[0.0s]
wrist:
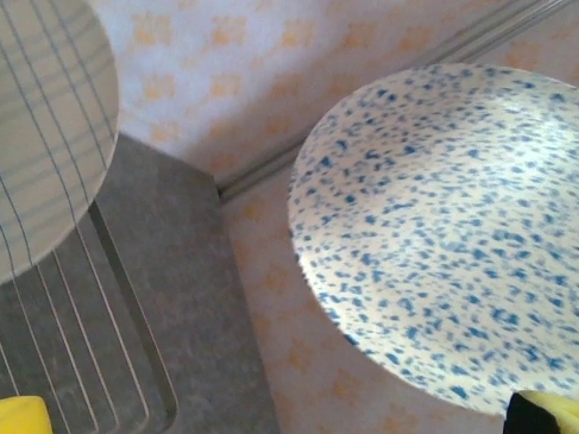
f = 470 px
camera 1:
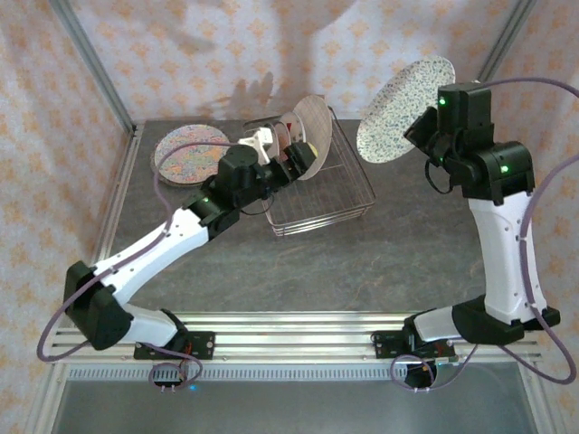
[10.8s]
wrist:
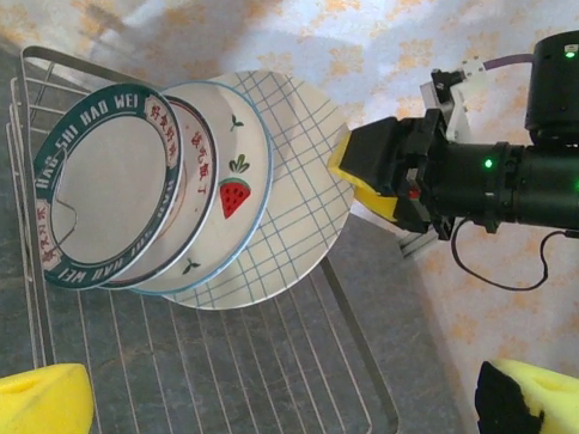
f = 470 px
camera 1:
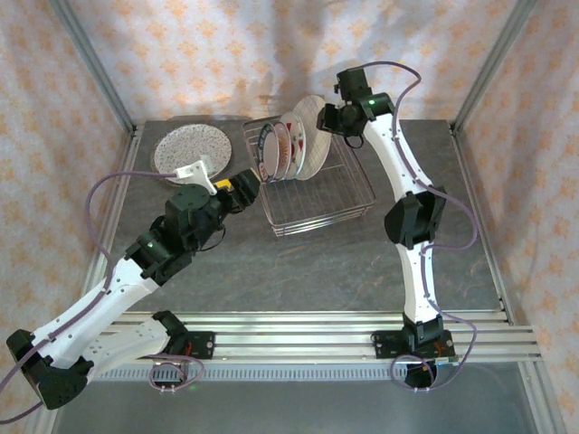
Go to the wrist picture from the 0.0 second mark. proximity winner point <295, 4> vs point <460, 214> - Point <460, 214>.
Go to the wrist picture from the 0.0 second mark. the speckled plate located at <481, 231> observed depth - 29.7 cm.
